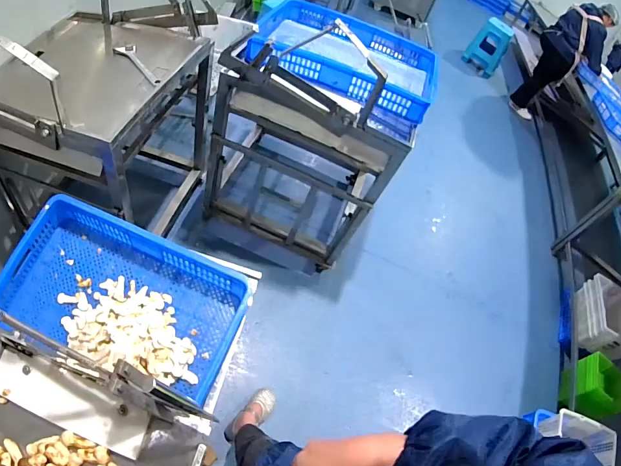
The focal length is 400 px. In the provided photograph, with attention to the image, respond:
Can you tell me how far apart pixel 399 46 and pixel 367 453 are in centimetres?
140.3

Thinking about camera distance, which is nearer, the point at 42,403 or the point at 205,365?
the point at 42,403

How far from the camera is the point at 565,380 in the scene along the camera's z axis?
1634 mm

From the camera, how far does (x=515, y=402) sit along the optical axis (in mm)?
1562

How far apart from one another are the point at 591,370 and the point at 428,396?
0.889 m

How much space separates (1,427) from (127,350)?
0.313m

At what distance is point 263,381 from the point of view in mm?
1343

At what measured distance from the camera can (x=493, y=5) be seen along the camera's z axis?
21.194 ft

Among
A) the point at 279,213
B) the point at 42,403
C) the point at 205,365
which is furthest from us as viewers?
the point at 279,213

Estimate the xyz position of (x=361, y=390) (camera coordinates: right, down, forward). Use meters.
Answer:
(0.203, 0.586, 1.425)

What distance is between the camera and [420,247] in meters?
1.917

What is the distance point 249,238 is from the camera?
5.225 feet

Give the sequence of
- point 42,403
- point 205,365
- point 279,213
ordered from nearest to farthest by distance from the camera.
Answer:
point 42,403, point 205,365, point 279,213

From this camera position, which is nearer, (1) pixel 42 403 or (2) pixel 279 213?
(1) pixel 42 403

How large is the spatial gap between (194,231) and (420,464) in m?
1.354

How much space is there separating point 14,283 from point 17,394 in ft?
1.307

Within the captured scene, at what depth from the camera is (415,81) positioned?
4.357 feet

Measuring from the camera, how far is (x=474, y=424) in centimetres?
33.2

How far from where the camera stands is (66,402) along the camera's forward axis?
51.9 cm

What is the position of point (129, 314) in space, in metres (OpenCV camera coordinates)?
(-0.409, 0.177, 0.824)

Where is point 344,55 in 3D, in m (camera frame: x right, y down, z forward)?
(0.140, -0.653, 1.362)

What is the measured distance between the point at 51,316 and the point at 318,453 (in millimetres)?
752
